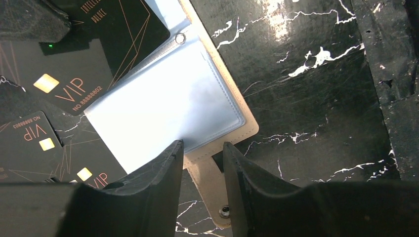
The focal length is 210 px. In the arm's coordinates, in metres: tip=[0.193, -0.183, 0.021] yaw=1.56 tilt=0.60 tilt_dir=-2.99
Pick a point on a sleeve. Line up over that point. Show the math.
Sleeve: pixel (163, 99)
Going straight down, the gripper lands at: (202, 144)
Gap right in the image ~ -0.026 m
Gap up in the image ~ 0.032 m
Image right, in the arm's axes = (cos(yaw), sin(yaw)) = (cos(1.56), sin(1.56)) = (0.011, 1.000)
Image up, in the arm's axes = (-sin(yaw), cos(yaw)) = (-1.000, 0.011)
Move = gap right * image right + gap up * image up = -0.026 * (0.011, 1.000) + 0.032 * (-1.000, 0.011) = (-0.032, -0.026) m
Goal = tip + move = (0.193, -0.183) + (-0.032, -0.026) = (0.161, -0.209) m
Distance to move = sqrt((-0.032)**2 + (-0.026)**2) = 0.041 m
Lined up before the move (within 0.02 m)? 0.041 >= 0.02, so no
